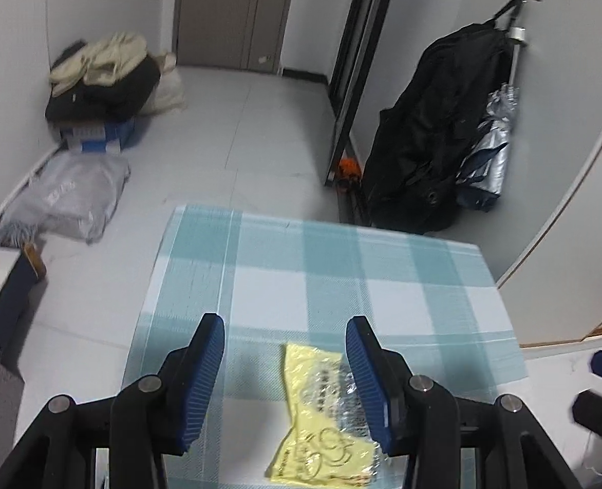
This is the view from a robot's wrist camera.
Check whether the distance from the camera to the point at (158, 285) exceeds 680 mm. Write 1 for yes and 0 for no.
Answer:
0
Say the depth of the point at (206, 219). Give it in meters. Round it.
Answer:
About 0.36 m
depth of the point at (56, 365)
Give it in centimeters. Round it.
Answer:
About 52 cm
